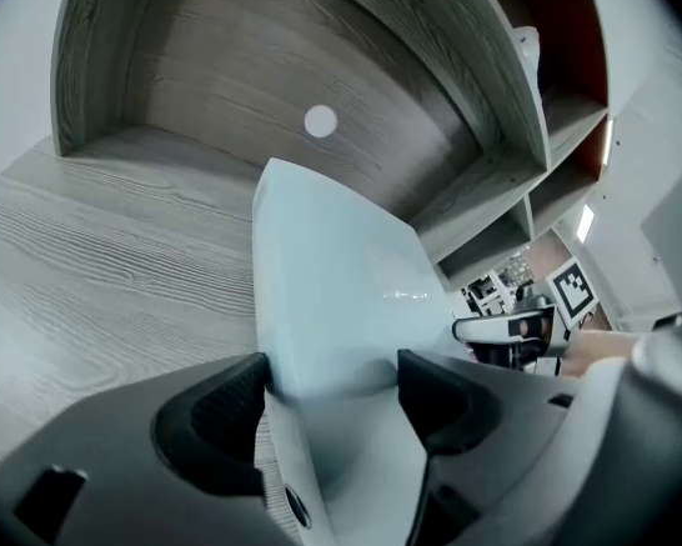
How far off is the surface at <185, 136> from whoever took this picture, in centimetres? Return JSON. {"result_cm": 19.6}
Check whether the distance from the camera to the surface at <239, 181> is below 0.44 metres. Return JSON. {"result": true}
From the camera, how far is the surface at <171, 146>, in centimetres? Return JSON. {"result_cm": 17.3}
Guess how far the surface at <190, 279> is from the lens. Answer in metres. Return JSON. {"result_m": 0.133}
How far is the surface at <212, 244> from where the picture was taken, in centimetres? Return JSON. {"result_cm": 16.2}
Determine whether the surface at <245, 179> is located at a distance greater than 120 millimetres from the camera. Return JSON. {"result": true}
